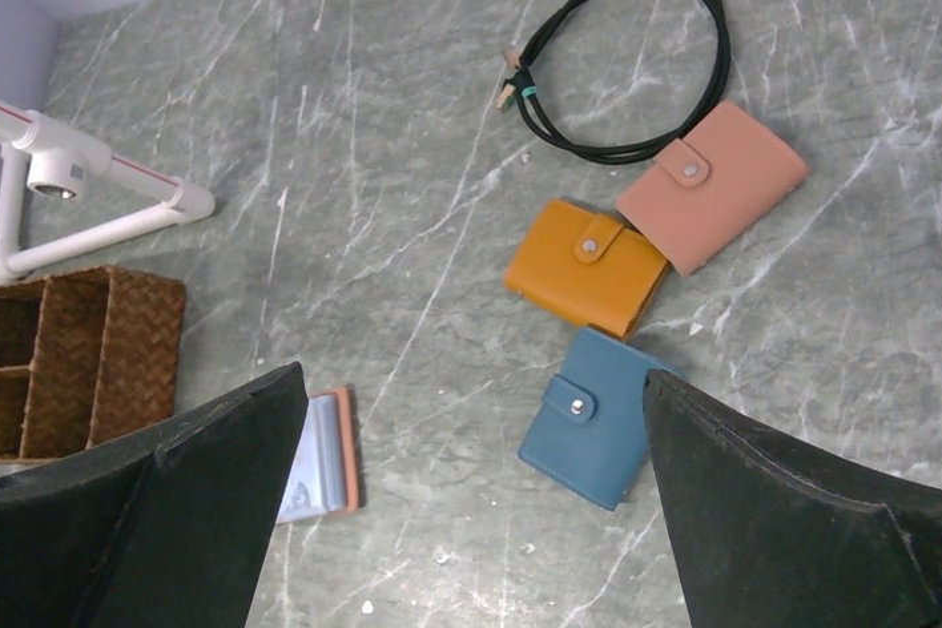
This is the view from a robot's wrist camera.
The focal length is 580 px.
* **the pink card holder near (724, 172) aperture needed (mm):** 103
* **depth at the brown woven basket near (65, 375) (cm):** 60.0
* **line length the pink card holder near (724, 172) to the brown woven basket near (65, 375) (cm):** 66.1
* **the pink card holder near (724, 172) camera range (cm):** 38.6
